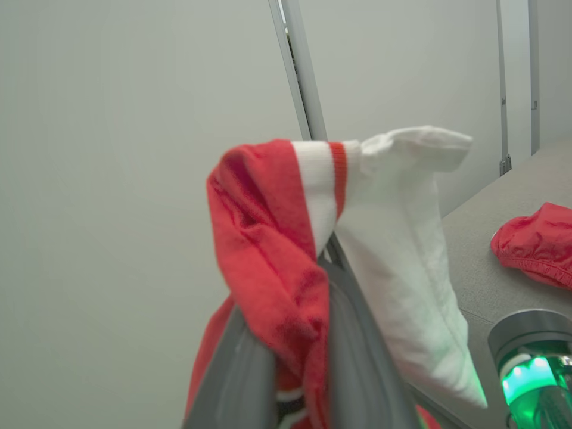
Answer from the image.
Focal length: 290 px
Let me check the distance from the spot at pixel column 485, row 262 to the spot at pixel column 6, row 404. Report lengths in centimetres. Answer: Approx. 85.0cm.
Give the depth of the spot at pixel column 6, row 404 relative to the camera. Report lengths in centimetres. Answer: Approx. 49.7cm.
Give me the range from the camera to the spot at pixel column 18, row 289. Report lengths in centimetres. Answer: Approx. 48.3cm.
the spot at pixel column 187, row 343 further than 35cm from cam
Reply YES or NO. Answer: YES.
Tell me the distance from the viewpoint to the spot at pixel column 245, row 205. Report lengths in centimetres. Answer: Approx. 7.7cm.
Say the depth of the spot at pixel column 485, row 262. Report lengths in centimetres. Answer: Approx. 47.4cm.
